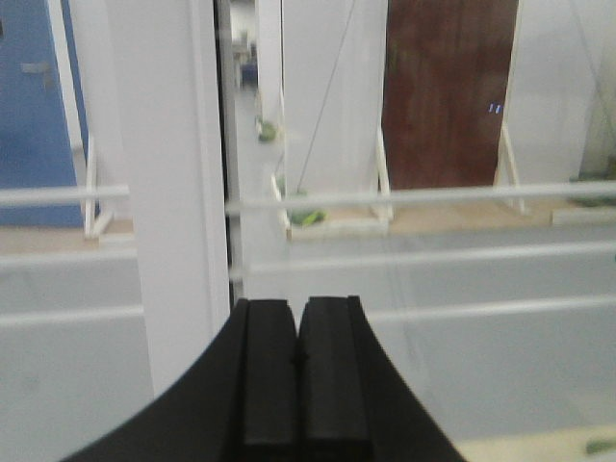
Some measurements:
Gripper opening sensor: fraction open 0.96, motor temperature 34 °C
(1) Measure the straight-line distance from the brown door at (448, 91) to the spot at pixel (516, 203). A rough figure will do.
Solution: Approximately 13cm
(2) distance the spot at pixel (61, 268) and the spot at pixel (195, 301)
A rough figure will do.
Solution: Approximately 14cm
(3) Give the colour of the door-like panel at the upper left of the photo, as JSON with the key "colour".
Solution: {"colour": "blue"}
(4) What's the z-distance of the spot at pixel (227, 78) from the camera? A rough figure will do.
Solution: Approximately 47cm
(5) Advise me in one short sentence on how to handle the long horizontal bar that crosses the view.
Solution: Approach it slowly and avoid pulling hard, as it looks like part of a larger frame.
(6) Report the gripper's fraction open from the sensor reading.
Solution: 0.96 open
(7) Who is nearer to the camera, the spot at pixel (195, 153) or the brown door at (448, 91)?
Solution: The spot at pixel (195, 153)
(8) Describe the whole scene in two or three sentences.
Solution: A pale frame with a thick upright and a long horizontal bar crosses a blurry view. Behind it are a blue door-like panel on the left and a dark brown one on the right, with a few small green patches around. Dark gripper fingers reach up from the bottom edge.
